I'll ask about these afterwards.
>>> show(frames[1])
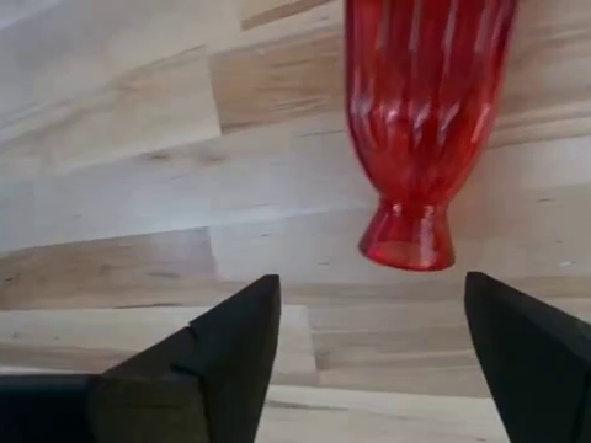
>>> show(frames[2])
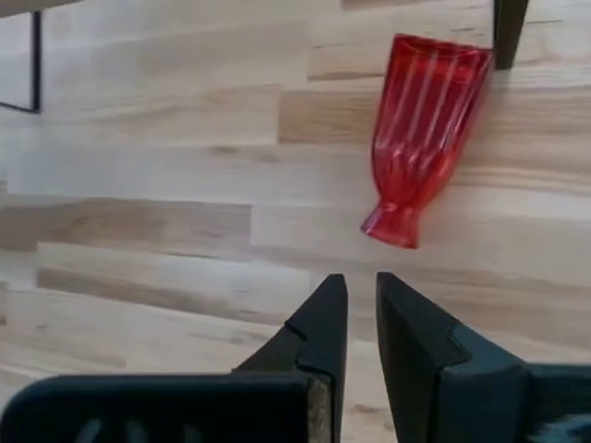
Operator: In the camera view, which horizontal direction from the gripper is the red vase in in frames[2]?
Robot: right
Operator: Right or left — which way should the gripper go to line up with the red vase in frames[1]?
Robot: right
